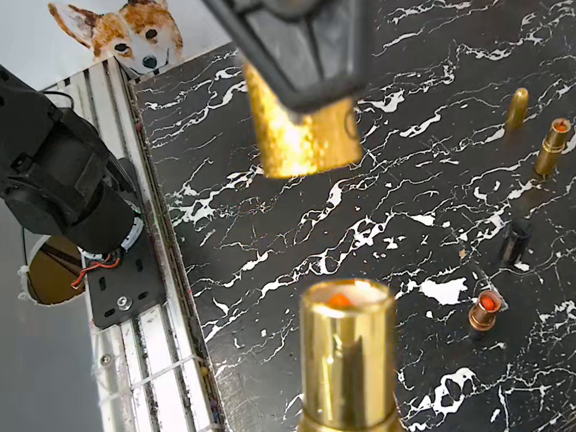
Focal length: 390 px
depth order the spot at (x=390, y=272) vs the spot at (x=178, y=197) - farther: The spot at (x=178, y=197).
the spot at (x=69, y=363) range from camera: 41 cm.
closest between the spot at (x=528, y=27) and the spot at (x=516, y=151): The spot at (x=516, y=151).
